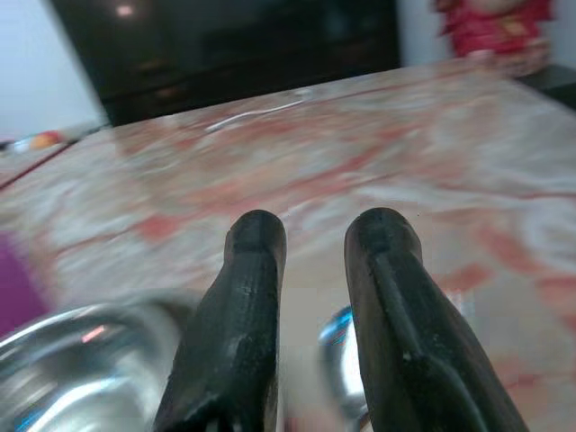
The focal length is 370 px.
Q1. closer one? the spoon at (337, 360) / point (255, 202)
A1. The spoon at (337, 360)

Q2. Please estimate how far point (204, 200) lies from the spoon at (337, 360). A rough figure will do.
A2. About 11 inches

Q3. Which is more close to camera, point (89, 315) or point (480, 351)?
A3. Point (480, 351)

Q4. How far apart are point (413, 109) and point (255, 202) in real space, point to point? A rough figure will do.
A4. About 12 inches

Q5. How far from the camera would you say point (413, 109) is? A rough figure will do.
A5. About 21 inches

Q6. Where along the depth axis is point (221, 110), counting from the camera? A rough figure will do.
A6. About 31 inches

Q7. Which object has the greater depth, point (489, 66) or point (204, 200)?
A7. Point (489, 66)

